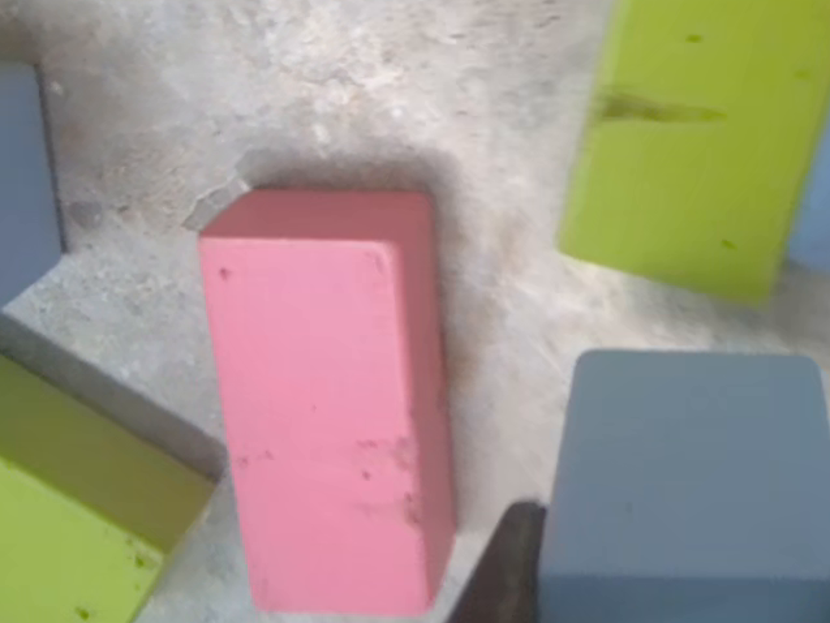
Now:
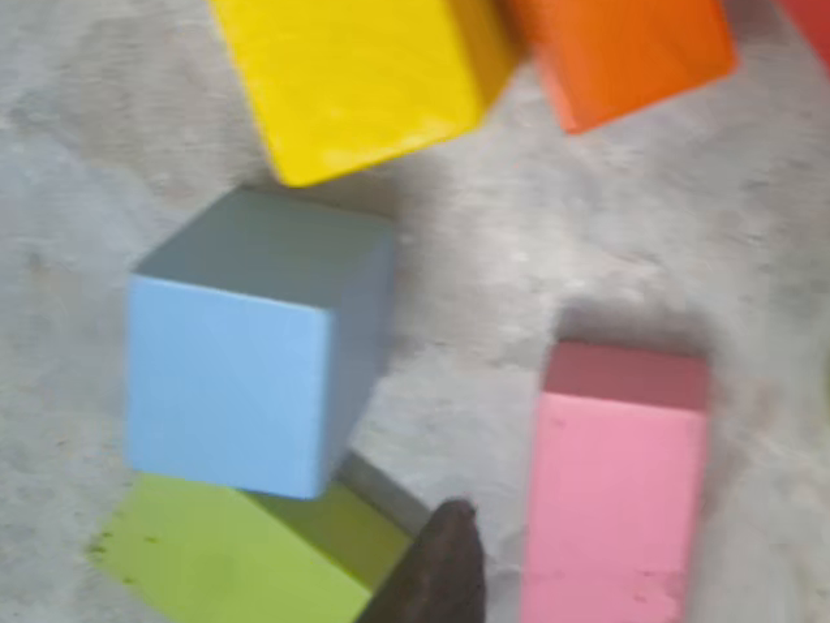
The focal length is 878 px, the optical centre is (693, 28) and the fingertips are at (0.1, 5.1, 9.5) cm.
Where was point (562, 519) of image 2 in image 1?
[256, 388]
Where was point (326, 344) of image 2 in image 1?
out of view
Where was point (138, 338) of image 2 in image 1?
out of view
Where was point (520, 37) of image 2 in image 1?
out of view
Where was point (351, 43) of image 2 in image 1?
out of view
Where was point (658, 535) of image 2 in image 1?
[373, 396]
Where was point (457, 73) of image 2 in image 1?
out of view
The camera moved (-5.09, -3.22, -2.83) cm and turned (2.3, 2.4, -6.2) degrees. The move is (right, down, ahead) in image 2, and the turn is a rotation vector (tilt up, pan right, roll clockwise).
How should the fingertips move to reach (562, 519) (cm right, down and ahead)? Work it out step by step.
In image 1: (256, 388)
Lens distortion: small
Without the rotation = (256, 388) rotated by (-2.3, -2.4, 6.2) degrees = (161, 385)
Disparity in x = 161 - 562 = -401 px
Pixels from centre = 161 - 693 = -532 px
Depth = (focal length · move right - pixels from centre · move ahead) / disparity = (878 · (-5.09) - (-532) · (-2.83)) / (-401) = (-4469.02 - 1505.56) / (-401) = -5974.58 / (-401) = 14.9 cm
Right of the camera ≈ -2.2 cm
Down from the camera ≈ 7.8 cm
Offset = (right, down, depth) - fingertips = (-2.2, 7.8, 14.9) - (0.1, 5.1, 9.5) = (-2.3, 2.7, 5.4) cm
Would the fingertips close on that exact spot? no
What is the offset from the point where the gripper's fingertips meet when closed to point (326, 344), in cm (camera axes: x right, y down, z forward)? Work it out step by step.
In image 1: out of view, so can't triangulate
Estimated depth ≈ 12.7 cm
Right of the camera ≈ -5.3 cm
Down from the camera ≈ 4.3 cm
Offset = (right, down, depth) - fingertips = (-5.3, 4.3, 12.7) - (0.1, 5.1, 9.5) = (-5.4, -0.8, 3.2) cm
Would the fingertips close on that exact spot? no
